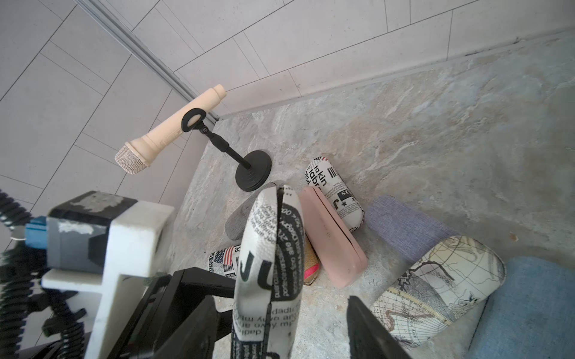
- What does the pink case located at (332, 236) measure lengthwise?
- 163 millimeters
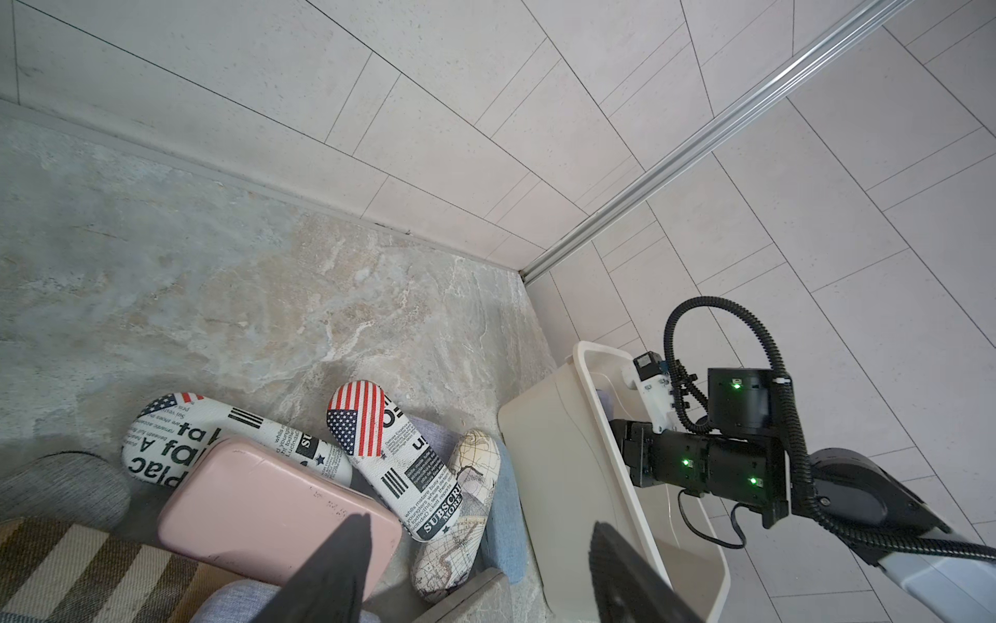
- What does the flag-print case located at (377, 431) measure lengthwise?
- 161 millimeters
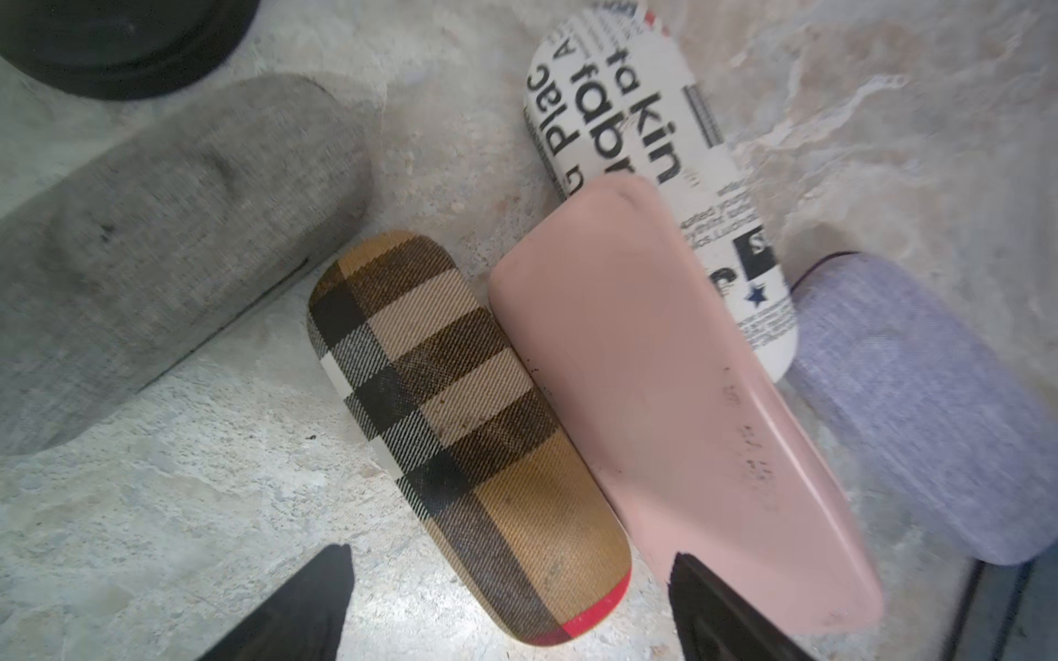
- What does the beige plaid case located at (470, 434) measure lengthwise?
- 155 millimeters
